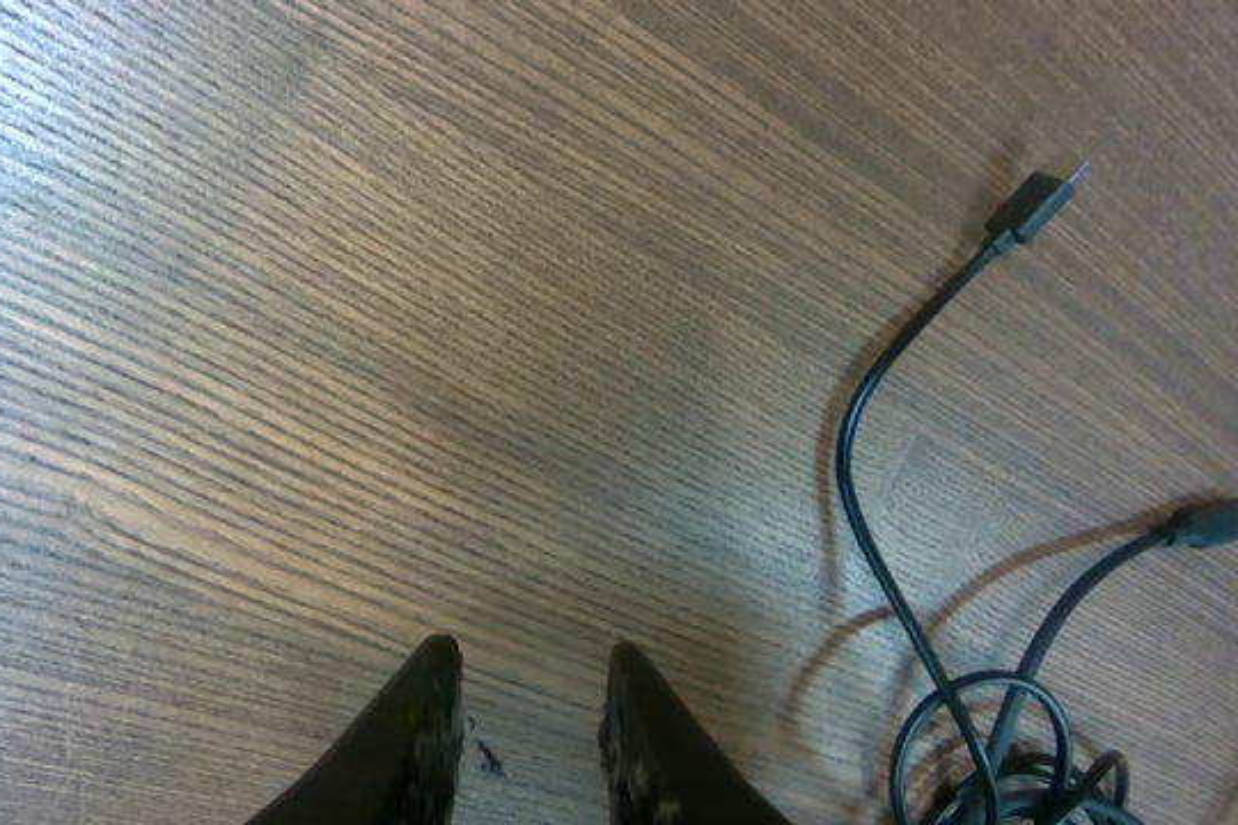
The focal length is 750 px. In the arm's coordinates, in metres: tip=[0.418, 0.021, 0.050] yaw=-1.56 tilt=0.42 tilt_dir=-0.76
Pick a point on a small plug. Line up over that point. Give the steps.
Small plug: pixel (1216, 523)
Spot straight below the gripper: (446, 530)
Offset right in the picture ~ 0.236 m
Offset up in the picture ~ -0.019 m
Picture right, in the arm's axes = (cos(yaw), sin(yaw)) = (cos(-1.56), sin(-1.56)) = (0.011, -1.000)
Picture up, in the arm's axes = (-sin(yaw), cos(yaw)) = (1.000, 0.011)
Move = offset right * picture right + offset up * picture up = 0.236 * (0.011, -1.000) + (-0.019) * (1.000, 0.011) = (-0.016, -0.236) m
Target = tip + move = (0.418, 0.021) + (-0.016, -0.236) = (0.402, -0.215) m
Length of the move = sqrt((-0.016)**2 + (-0.236)**2) = 0.237 m
Lined up to begin with (within 0.02 m)? 0.237 >= 0.02, so no
